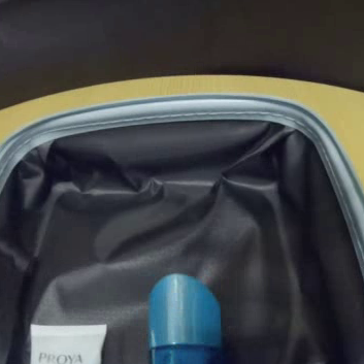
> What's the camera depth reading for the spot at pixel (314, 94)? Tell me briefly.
About 16.4 inches from the camera.
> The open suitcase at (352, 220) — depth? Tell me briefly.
Somewhere near 6.3 inches.
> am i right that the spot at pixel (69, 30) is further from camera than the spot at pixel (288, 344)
yes
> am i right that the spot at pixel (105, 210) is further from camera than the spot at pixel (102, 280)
yes
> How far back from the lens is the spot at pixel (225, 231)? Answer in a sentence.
It's 9.0 inches away.
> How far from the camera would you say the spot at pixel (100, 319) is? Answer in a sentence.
That's 7.5 inches.
